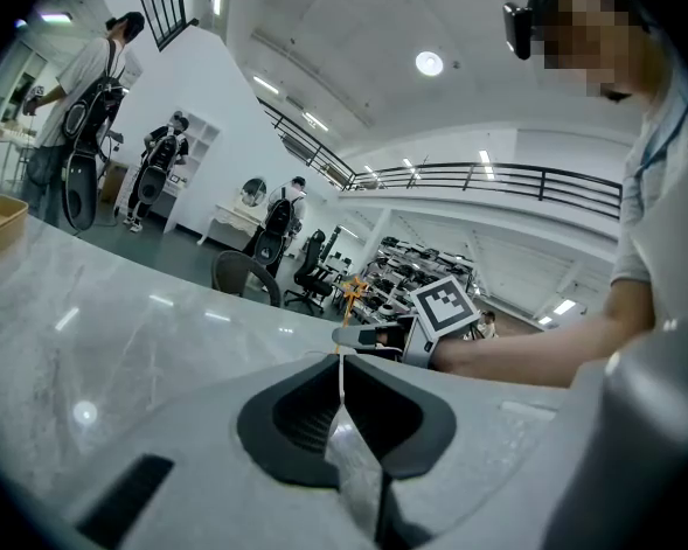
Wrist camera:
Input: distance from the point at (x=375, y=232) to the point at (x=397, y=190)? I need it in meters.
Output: They're about 1.06 m apart.
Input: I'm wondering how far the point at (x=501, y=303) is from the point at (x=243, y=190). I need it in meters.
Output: Approximately 7.30 m.
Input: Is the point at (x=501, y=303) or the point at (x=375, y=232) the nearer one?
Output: That would be the point at (x=375, y=232).
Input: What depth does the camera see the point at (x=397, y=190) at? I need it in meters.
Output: The camera is 3.55 m from the point at (x=397, y=190).
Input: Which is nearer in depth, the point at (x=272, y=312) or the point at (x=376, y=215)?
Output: the point at (x=272, y=312)
